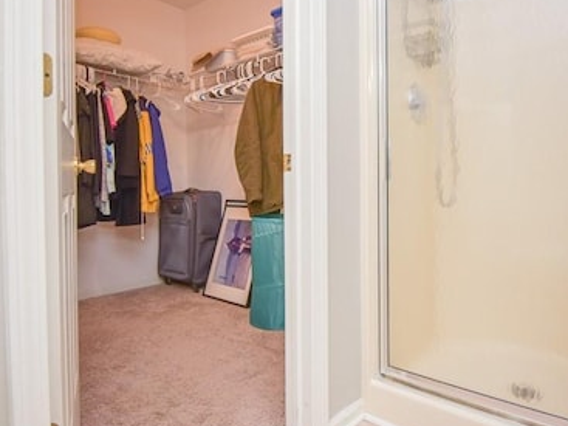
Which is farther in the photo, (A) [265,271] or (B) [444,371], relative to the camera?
(A) [265,271]

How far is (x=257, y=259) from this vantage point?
2.12m

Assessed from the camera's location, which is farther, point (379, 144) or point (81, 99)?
point (81, 99)

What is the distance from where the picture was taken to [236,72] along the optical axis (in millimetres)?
2530

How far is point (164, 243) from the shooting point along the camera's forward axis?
118 inches

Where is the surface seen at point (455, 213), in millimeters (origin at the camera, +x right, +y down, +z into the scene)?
(767, -7, 1588)

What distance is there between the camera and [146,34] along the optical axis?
301cm

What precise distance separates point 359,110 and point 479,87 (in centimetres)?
63

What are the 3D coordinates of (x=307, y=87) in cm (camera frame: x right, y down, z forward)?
(7, -38, 107)

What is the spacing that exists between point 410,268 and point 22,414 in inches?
48.0

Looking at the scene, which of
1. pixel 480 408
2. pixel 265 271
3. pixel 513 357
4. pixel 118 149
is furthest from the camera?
pixel 118 149

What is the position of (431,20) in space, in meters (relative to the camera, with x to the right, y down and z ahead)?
(0.61, -0.80, 1.42)

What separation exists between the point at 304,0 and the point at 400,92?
1.68ft

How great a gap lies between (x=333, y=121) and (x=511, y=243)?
0.97 meters

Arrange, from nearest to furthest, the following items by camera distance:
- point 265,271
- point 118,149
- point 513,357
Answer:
point 513,357 → point 265,271 → point 118,149

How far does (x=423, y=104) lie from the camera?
145cm

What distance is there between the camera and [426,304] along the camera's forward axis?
1522mm

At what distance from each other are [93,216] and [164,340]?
90 cm

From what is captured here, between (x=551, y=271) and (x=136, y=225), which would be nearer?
(x=551, y=271)

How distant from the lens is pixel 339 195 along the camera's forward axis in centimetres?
119

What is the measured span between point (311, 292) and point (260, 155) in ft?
4.14

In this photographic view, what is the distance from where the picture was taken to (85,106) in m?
2.28

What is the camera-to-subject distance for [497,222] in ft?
4.99
